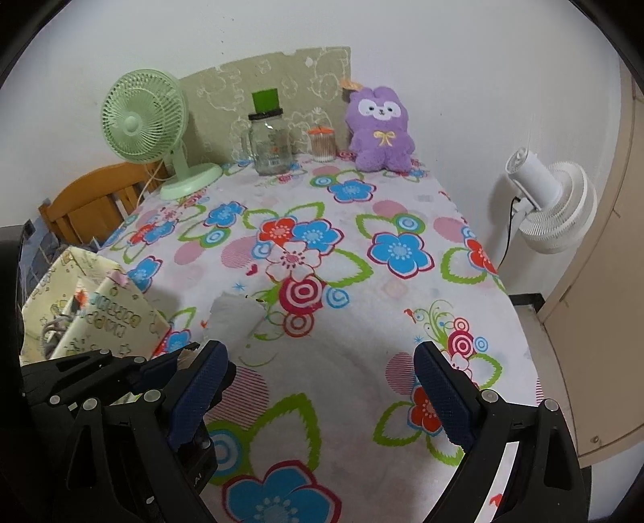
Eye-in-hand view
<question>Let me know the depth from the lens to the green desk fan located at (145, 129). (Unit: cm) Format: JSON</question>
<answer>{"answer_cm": 32.7}</answer>
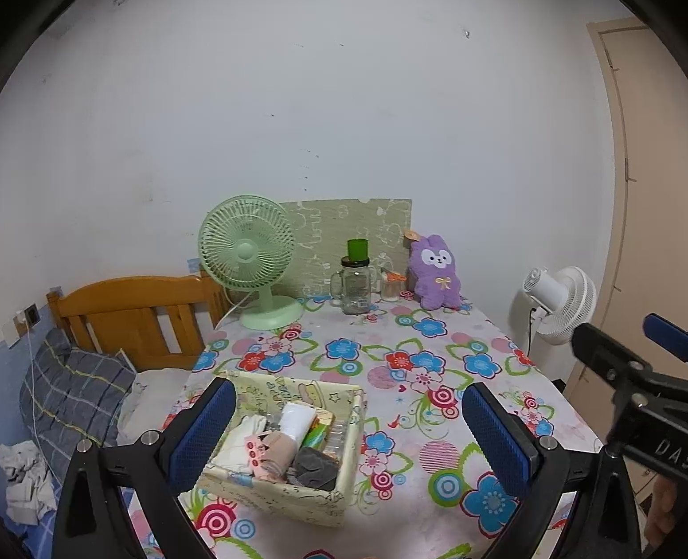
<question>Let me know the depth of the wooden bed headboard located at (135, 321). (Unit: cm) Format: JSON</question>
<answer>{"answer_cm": 76.2}</answer>
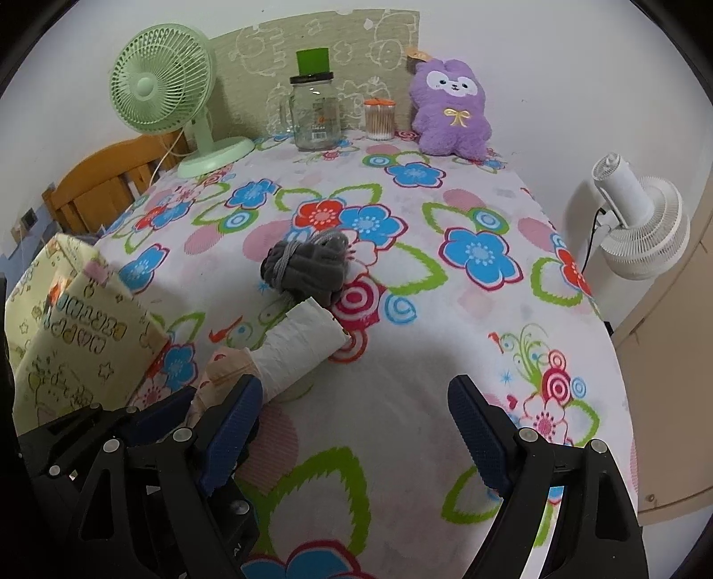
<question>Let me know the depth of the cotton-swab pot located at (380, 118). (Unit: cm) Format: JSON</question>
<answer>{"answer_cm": 41.3}</answer>
